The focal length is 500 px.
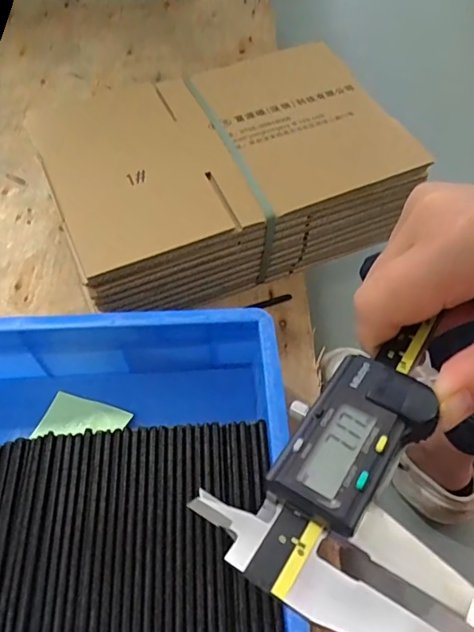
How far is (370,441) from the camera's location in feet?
0.487

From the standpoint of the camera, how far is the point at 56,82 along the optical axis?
2.881 feet

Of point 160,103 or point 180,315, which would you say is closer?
point 180,315

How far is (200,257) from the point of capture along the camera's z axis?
1.785ft

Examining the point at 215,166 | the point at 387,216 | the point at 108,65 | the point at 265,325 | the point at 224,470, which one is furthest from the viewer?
the point at 108,65

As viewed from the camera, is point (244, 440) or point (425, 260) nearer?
point (425, 260)

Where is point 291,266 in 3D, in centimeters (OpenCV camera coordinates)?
(7.0, -6.4, 64.3)

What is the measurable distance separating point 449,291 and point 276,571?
4.09 inches

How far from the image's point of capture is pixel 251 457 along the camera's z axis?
44.3 centimetres

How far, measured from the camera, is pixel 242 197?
1.820 ft

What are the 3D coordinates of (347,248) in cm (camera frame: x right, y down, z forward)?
(14.8, -9.0, 66.8)

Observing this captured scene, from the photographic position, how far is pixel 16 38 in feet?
3.191

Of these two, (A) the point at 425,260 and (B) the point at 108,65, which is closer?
(A) the point at 425,260

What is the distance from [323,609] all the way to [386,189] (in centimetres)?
54.4

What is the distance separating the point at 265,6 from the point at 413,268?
1.029 meters

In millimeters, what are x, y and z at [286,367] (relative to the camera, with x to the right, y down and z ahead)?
(59, 61, 592)

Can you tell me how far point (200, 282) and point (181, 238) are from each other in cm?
7.3

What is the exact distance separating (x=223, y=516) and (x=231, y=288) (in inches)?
19.36

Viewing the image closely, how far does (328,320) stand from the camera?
84.6cm

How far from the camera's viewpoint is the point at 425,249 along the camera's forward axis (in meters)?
0.169

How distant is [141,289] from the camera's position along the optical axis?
54.9 cm

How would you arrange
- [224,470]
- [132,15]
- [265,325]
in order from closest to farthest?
[224,470], [265,325], [132,15]

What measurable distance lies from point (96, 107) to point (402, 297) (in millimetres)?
579
